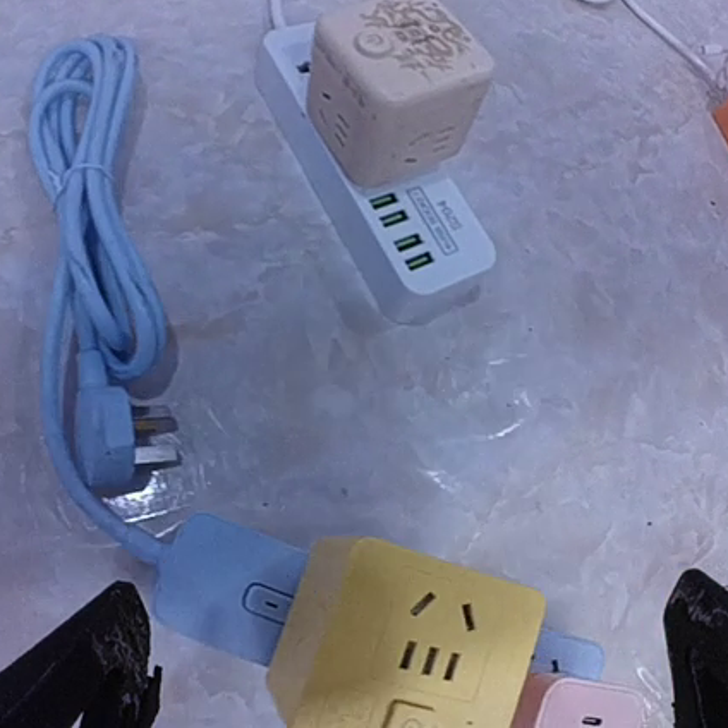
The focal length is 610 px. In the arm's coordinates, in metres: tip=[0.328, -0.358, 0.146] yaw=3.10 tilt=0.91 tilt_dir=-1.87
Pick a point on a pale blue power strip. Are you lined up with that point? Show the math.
Pale blue power strip: pixel (227, 582)
Going straight down, the gripper lands at: (341, 602)
Error right in the picture: about -0.026 m
Error up in the picture: about 0.003 m
Picture right, in the arm's axes = (cos(yaw), sin(yaw)) = (cos(3.10), sin(3.10)) = (-0.999, 0.042)
Picture up, in the arm's axes = (-sin(yaw), cos(yaw)) = (-0.042, -0.999)
Move = error right * picture right + error up * picture up = -0.026 * (-0.999, 0.042) + 0.003 * (-0.042, -0.999) = (0.026, -0.004) m
New position = tip + move = (0.328, -0.358) + (0.026, -0.004) = (0.354, -0.362) m
Length of the move = sqrt(0.026^2 + (-0.004)^2) = 0.026 m
Lined up (within 0.02 m)? 0.026 >= 0.02, so no
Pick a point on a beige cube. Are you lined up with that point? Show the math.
Beige cube: pixel (399, 76)
Going straight down, the gripper lands at: (341, 602)
Error right in the picture: about 0.016 m
Error up in the picture: about 0.170 m
Picture right, in the arm's axes = (cos(yaw), sin(yaw)) = (cos(3.10), sin(3.10)) = (-0.999, 0.042)
Picture up, in the arm's axes = (-sin(yaw), cos(yaw)) = (-0.042, -0.999)
Move = error right * picture right + error up * picture up = 0.016 * (-0.999, 0.042) + 0.170 * (-0.042, -0.999) = (-0.023, -0.169) m
New position = tip + move = (0.328, -0.358) + (-0.023, -0.169) = (0.305, -0.527) m
Length of the move = sqrt((-0.023)^2 + (-0.169)^2) = 0.171 m
Lined up (within 0.02 m)? 0.171 >= 0.02, so no
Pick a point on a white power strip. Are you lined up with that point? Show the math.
White power strip: pixel (418, 242)
Going straight down, the gripper lands at: (341, 602)
Error right in the picture: about 0.044 m
Error up in the picture: about 0.141 m
Picture right, in the arm's axes = (cos(yaw), sin(yaw)) = (cos(3.10), sin(3.10)) = (-0.999, 0.042)
Picture up, in the arm's axes = (-sin(yaw), cos(yaw)) = (-0.042, -0.999)
Move = error right * picture right + error up * picture up = 0.044 * (-0.999, 0.042) + 0.141 * (-0.042, -0.999) = (-0.050, -0.139) m
New position = tip + move = (0.328, -0.358) + (-0.050, -0.139) = (0.278, -0.497) m
Length of the move = sqrt((-0.050)^2 + (-0.139)^2) = 0.148 m
Lined up (within 0.02 m)? 0.148 >= 0.02, so no
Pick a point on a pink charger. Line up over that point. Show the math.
Pink charger: pixel (555, 701)
Going straight down, the gripper lands at: (341, 602)
Error right in the picture: about 0.071 m
Error up in the picture: about -0.038 m
Picture right, in the arm's axes = (cos(yaw), sin(yaw)) = (cos(3.10), sin(3.10)) = (-0.999, 0.042)
Picture up, in the arm's axes = (-sin(yaw), cos(yaw)) = (-0.042, -0.999)
Move = error right * picture right + error up * picture up = 0.071 * (-0.999, 0.042) + (-0.038) * (-0.042, -0.999) = (-0.069, 0.041) m
New position = tip + move = (0.328, -0.358) + (-0.069, 0.041) = (0.259, -0.317) m
Length of the move = sqrt((-0.069)^2 + 0.041^2) = 0.080 m
Lined up before the move (within 0.02 m)? 0.080 >= 0.02, so no
